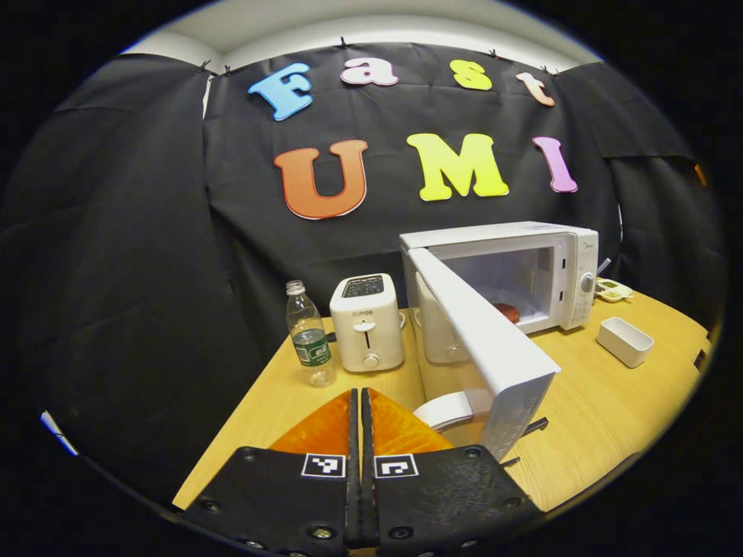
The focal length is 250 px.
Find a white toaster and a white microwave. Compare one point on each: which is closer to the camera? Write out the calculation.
White toaster: pixel (369, 323), depth ≈ 39.0 cm
White microwave: pixel (520, 265), depth ≈ 50.0 cm
Comparison: 39.0 < 50.0
Closer: white toaster
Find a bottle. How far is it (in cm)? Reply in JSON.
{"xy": [303, 322], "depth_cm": 36.7}
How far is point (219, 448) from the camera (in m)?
0.232
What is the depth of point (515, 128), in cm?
64.9
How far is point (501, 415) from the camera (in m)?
0.084
